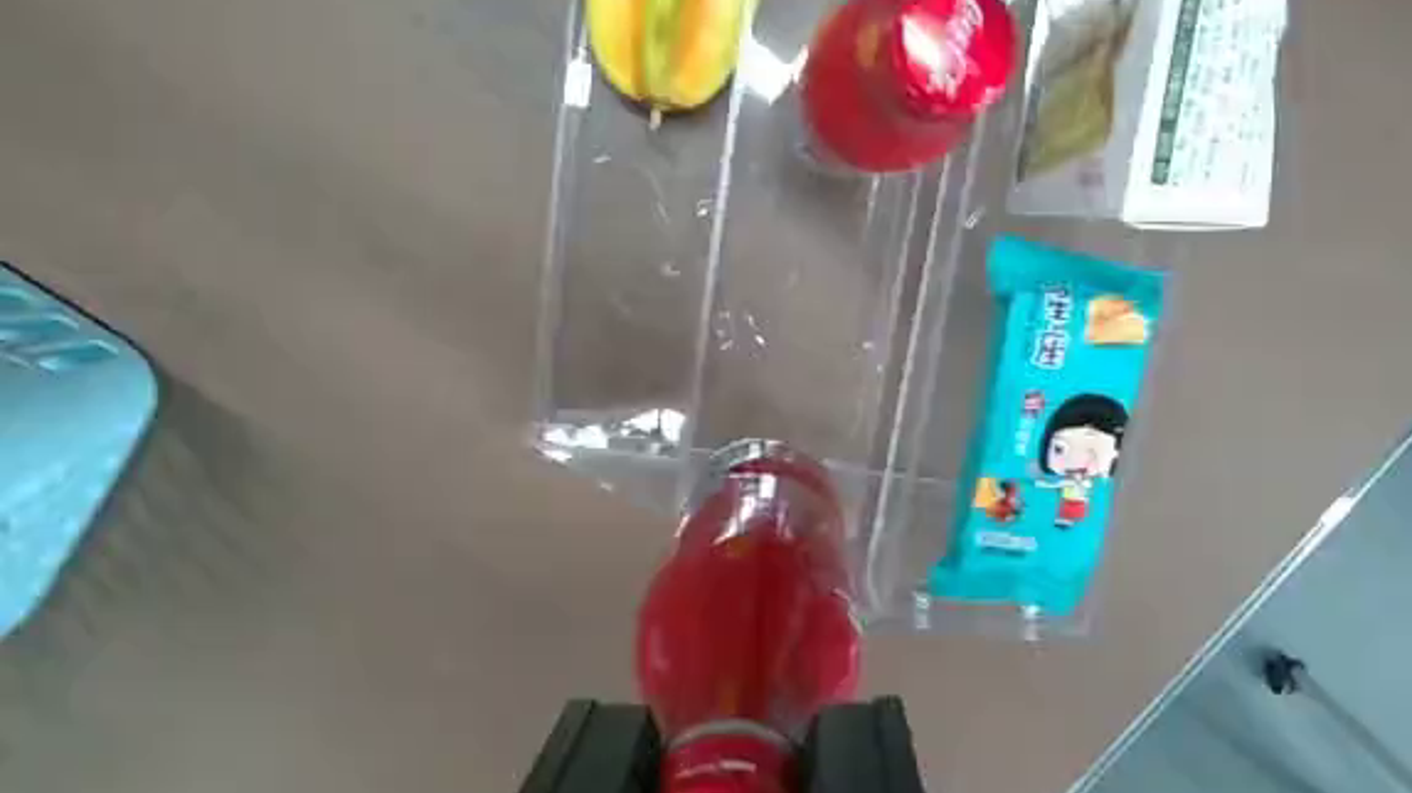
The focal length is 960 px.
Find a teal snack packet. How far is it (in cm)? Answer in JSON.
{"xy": [1075, 321], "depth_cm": 29.5}
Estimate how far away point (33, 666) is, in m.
0.489
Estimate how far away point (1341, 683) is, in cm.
145.2
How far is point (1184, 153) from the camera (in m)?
0.220
